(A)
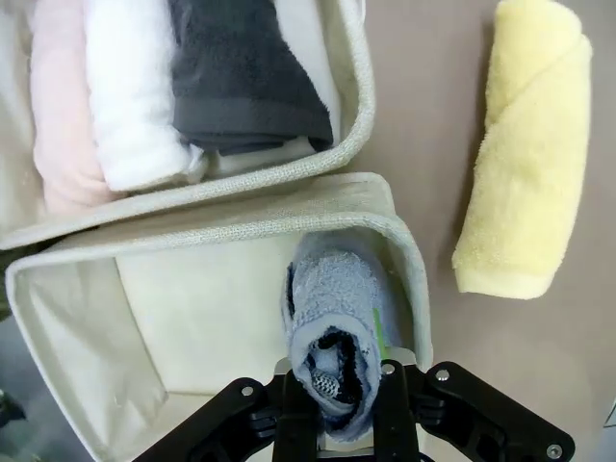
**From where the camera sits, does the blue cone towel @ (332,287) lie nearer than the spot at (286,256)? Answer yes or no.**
yes

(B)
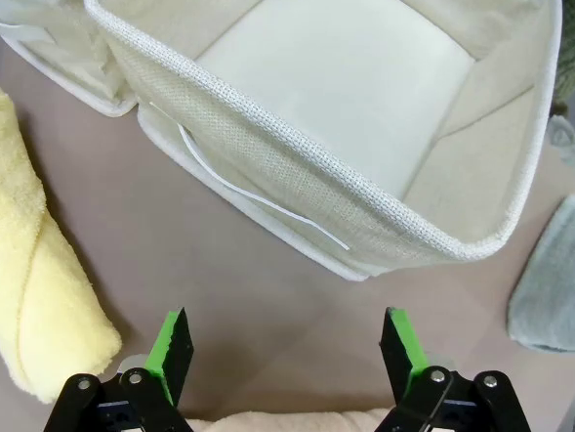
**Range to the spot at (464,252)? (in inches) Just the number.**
4.6

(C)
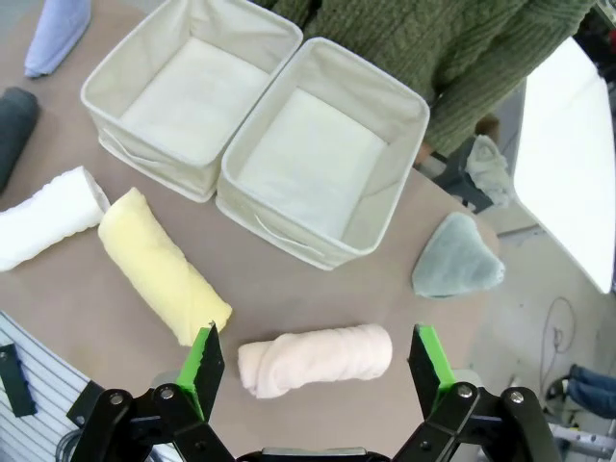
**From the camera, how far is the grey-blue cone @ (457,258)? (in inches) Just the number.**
20.3

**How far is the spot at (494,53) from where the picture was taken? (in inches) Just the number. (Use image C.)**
17.6

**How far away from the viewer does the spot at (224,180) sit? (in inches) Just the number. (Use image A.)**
6.0

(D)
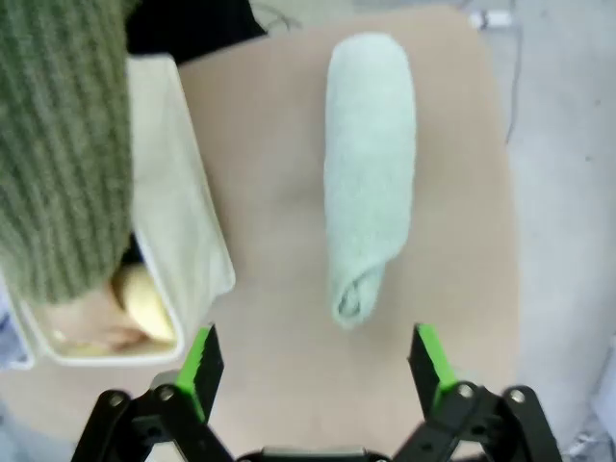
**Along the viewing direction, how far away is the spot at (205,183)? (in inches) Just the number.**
14.3

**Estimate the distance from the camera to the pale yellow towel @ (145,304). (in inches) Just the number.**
11.6

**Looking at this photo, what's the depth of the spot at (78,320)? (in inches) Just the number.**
12.7

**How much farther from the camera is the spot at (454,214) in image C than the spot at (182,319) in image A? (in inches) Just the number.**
12.4

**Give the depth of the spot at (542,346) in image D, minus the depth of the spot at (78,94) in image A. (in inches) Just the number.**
43.2

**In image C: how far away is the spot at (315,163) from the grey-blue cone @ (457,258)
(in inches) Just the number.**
11.0

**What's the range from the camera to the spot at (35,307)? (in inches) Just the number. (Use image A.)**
8.5

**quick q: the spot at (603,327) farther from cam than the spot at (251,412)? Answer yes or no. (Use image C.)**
yes

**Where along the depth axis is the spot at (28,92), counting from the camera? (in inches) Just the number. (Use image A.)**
8.7

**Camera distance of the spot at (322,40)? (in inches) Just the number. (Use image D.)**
12.3

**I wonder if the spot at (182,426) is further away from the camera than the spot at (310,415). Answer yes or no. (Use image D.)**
no

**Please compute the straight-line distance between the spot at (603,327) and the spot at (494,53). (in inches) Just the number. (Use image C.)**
124.9

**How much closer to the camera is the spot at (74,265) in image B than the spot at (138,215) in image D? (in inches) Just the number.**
1.8

